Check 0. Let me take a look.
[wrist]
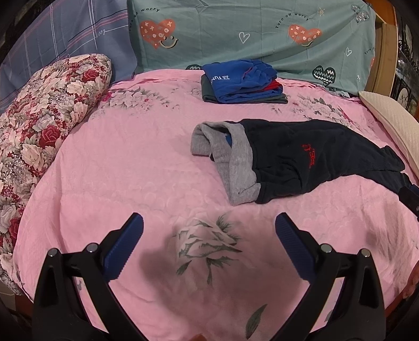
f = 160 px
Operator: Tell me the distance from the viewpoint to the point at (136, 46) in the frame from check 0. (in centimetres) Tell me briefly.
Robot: I'd estimate 48.7cm.
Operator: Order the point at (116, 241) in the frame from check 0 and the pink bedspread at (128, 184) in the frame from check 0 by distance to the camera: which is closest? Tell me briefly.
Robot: I'd say the point at (116, 241) in the frame from check 0.
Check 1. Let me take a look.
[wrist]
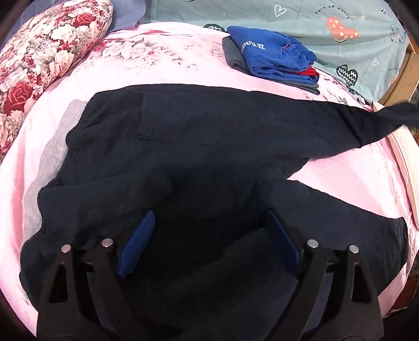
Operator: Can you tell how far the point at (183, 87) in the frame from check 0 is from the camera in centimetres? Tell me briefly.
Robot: It's roughly 47.8cm from the lens.
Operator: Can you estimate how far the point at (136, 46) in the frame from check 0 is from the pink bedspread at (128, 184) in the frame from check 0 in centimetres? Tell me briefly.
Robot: Around 62.4cm, point to point.
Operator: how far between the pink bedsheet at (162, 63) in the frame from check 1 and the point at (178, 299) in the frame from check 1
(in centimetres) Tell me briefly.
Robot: Best guess: 34.5cm.
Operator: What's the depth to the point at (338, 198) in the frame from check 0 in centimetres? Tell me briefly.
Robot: About 20.4cm from the camera.
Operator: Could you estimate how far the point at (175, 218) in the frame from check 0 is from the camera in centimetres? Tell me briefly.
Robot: Roughly 19.3cm from the viewpoint.
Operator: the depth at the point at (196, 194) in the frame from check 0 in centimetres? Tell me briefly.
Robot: Around 22.0cm.
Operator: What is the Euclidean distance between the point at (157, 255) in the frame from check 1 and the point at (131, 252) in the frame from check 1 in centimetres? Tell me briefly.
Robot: Roughly 3.2cm.
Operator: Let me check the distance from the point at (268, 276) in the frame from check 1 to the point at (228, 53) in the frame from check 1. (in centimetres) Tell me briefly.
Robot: Estimated: 38.9cm.
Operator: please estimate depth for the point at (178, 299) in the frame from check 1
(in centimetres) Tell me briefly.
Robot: Around 7.8cm.
